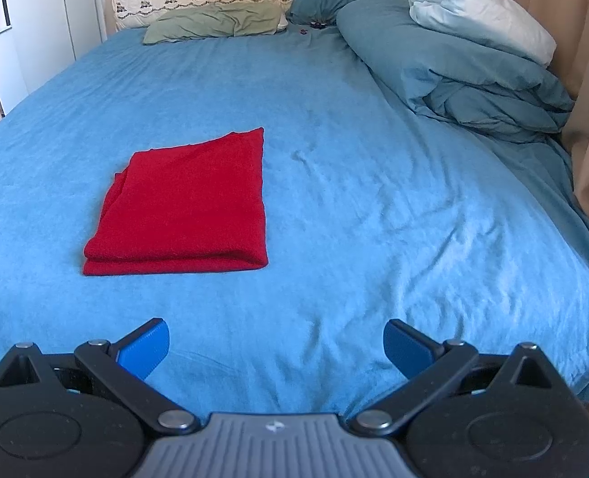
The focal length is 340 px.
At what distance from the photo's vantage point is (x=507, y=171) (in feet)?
1.864

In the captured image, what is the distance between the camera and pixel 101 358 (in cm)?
7.5

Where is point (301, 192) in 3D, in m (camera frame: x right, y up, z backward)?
(0.010, 0.068, -0.486)

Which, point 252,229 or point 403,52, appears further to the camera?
point 403,52

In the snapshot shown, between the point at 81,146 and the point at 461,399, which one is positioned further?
the point at 81,146

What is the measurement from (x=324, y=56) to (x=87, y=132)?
81.5cm

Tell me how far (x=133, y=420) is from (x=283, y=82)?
91.9cm

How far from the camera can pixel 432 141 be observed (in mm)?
611

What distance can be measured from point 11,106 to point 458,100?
4.768ft

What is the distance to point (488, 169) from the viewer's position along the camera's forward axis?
1.841ft

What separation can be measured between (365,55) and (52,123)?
3.061 feet

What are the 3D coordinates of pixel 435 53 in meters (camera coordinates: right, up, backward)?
(0.336, 0.437, -0.654)

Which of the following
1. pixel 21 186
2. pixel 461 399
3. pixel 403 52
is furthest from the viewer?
pixel 403 52

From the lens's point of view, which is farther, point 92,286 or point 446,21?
point 446,21

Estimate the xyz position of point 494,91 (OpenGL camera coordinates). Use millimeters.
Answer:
(479, 353, -643)

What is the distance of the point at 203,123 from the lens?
654mm

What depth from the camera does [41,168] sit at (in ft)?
1.749

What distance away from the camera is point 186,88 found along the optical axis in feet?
2.714

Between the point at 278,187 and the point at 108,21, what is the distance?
5.849 ft

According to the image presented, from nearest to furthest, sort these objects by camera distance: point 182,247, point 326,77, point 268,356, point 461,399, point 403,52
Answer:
1. point 461,399
2. point 268,356
3. point 182,247
4. point 403,52
5. point 326,77

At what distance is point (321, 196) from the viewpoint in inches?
18.95

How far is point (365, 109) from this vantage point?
708 mm

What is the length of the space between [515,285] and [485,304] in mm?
70
